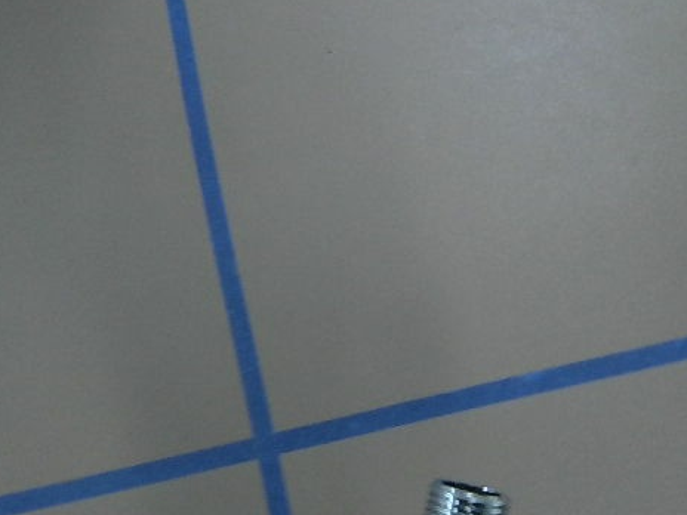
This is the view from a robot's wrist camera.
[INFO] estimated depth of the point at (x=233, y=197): 37.1 centimetres
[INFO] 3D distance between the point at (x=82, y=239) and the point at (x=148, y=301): 5.2 centimetres
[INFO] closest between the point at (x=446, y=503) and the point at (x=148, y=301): the point at (x=446, y=503)
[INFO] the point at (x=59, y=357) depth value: 37.3 centimetres
